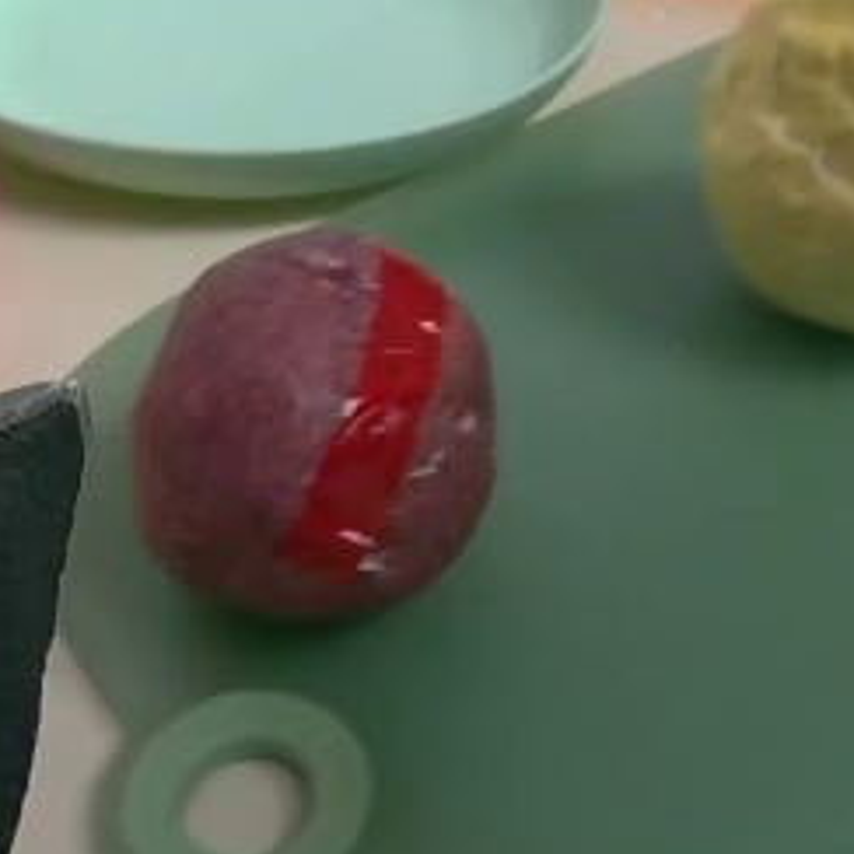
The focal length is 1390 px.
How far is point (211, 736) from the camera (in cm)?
19.7
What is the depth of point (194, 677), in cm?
20.8
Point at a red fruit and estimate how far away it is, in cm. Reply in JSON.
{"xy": [316, 421], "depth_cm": 18.9}
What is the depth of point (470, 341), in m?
0.213
